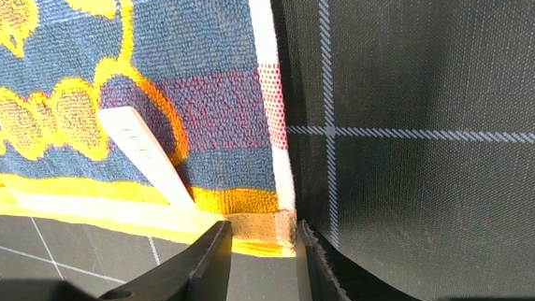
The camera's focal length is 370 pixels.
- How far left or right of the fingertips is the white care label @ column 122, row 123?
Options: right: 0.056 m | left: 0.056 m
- left: 0.056 m
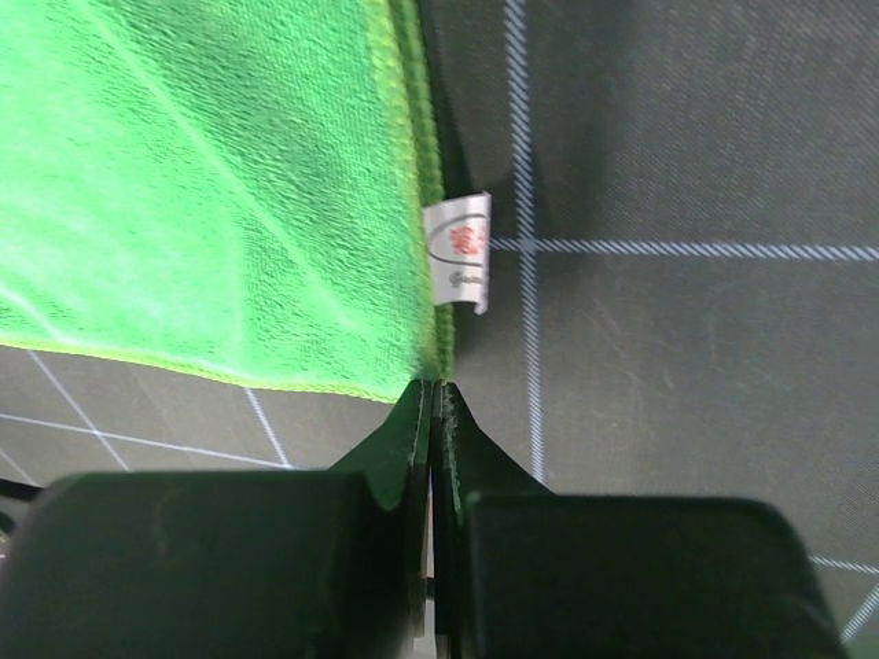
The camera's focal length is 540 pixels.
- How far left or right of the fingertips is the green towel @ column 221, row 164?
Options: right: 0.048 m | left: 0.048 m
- left: 0.048 m
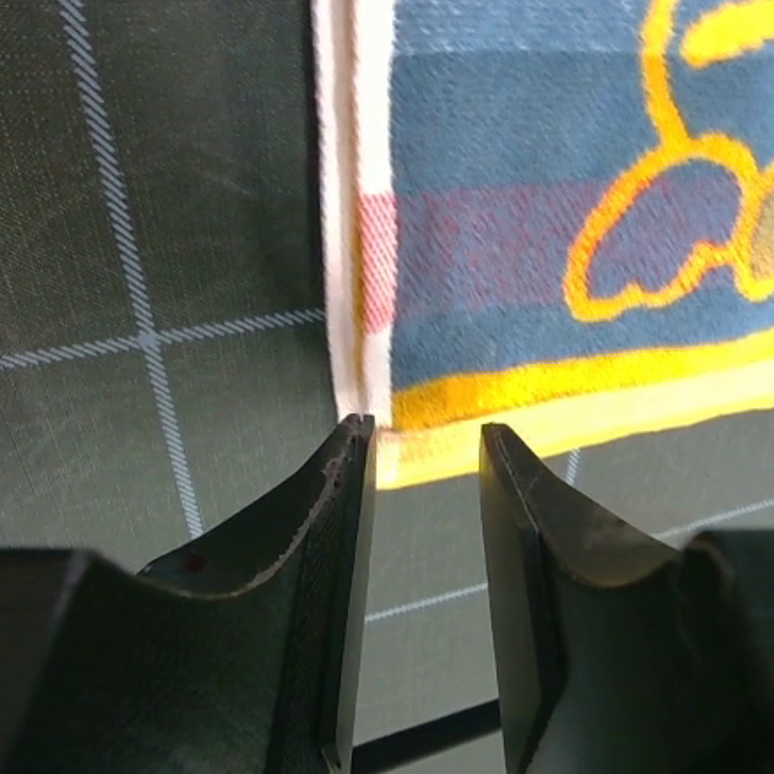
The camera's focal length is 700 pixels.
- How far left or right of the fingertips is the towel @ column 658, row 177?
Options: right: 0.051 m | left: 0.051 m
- right: 0.051 m
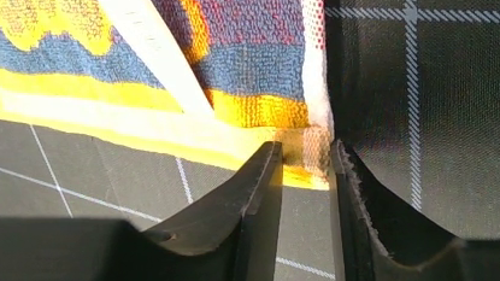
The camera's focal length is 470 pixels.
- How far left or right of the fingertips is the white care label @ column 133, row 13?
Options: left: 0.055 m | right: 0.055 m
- left: 0.055 m
